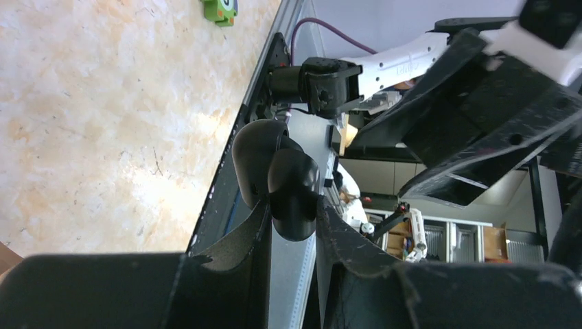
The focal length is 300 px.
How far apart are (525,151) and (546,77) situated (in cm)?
5.0

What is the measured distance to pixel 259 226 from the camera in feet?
0.331

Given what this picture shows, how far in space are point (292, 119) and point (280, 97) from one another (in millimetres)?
140

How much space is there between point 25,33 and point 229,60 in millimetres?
240

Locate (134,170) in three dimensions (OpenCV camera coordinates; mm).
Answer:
(-150, 5, 274)

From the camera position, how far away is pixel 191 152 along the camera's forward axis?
0.346 metres

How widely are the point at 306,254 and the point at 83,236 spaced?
636 mm

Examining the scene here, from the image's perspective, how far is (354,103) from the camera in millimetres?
469

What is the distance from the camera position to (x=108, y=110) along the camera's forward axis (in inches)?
9.62

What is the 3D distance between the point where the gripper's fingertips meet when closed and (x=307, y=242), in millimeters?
699

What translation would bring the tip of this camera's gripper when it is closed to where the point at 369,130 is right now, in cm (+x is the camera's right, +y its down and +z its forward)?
(5.2, -4.3, 5.9)

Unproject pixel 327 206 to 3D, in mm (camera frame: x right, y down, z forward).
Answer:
(14, 18, 127)

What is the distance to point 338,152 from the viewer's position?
41.60 inches

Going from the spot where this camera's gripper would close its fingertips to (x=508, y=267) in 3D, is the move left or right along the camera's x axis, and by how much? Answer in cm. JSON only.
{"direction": "right", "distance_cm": 2.4}

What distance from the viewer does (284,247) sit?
0.649 metres

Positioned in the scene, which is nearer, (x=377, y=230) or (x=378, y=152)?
(x=377, y=230)

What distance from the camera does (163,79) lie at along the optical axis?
29.9 cm

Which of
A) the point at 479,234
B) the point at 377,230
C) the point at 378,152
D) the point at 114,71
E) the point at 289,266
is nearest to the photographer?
the point at 114,71

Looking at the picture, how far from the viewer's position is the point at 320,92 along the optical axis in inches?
17.54

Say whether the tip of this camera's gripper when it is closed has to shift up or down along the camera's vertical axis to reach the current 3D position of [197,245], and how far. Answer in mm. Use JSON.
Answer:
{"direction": "down", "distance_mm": 81}

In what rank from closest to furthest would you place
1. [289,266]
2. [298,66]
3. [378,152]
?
[298,66]
[289,266]
[378,152]

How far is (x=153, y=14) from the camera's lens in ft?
0.919

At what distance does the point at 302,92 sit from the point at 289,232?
0.372 m

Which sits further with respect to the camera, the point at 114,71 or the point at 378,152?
the point at 378,152

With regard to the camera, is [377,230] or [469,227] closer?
[377,230]

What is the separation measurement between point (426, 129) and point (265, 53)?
1.131ft

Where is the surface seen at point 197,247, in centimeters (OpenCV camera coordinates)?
(-12.3, 10.4, 36.9)
